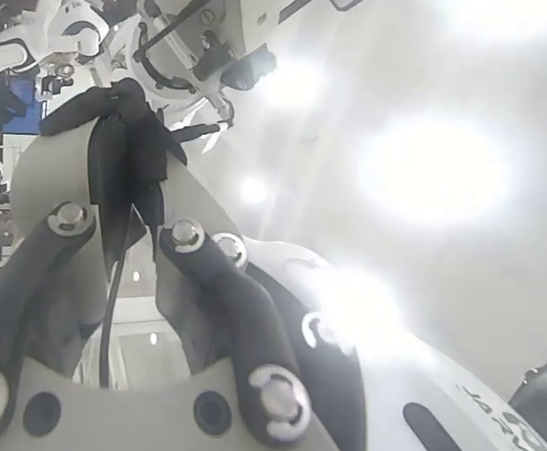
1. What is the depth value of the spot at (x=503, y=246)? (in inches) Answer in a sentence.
From the viewpoint of this photo, the spot at (x=503, y=246) is 163.5 in away.
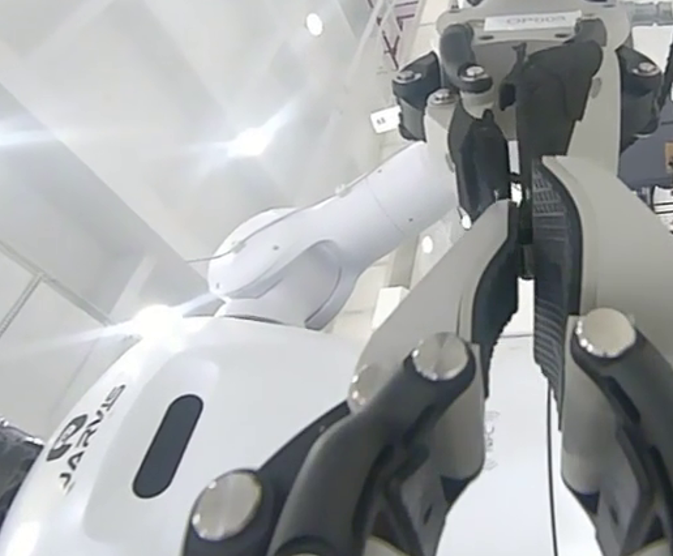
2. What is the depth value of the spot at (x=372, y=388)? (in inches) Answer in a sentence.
From the viewpoint of this photo, the spot at (x=372, y=388) is 3.7 in away.
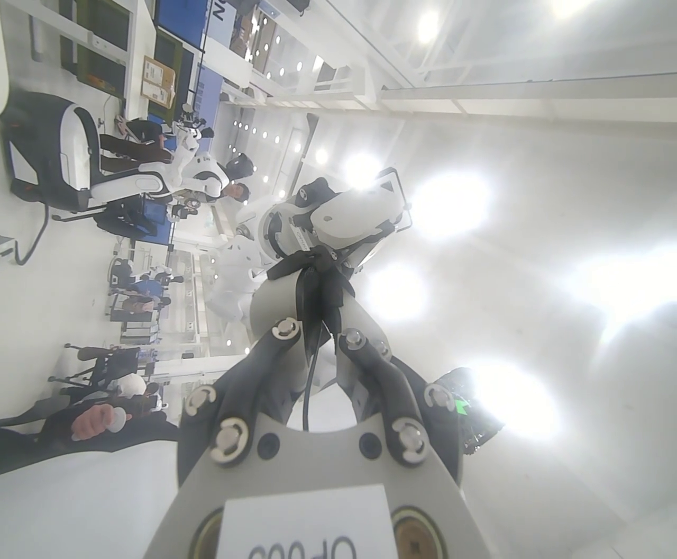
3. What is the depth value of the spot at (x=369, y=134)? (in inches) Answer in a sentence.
From the viewpoint of this photo, the spot at (x=369, y=134) is 202.7 in away.
